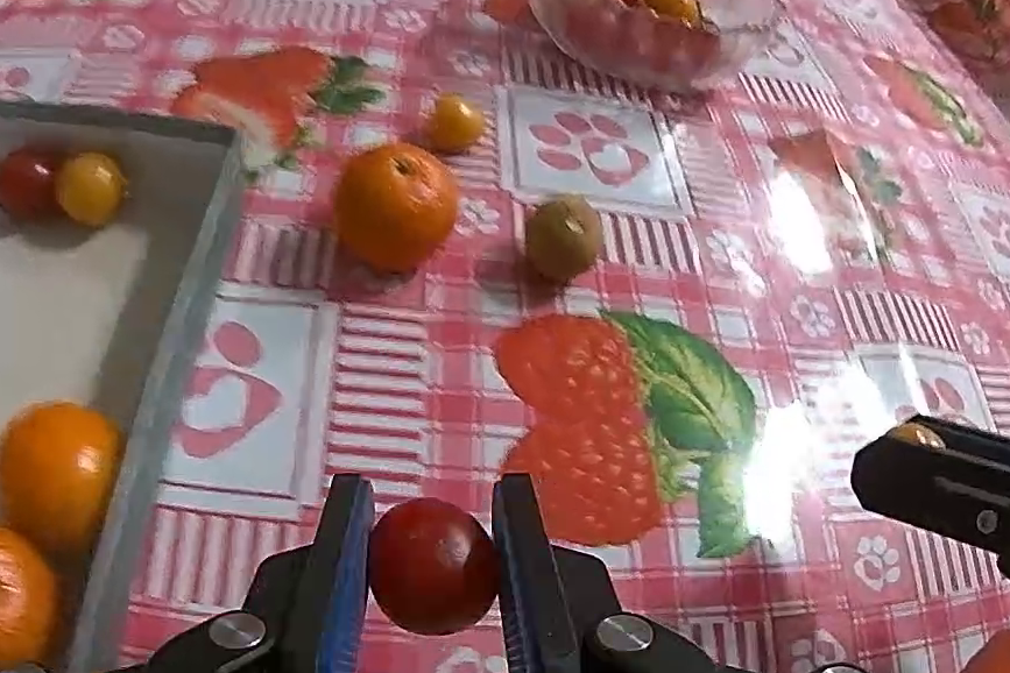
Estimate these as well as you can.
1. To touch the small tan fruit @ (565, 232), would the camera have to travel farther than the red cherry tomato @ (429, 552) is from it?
yes
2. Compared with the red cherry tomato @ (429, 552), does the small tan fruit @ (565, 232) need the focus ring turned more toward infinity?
yes
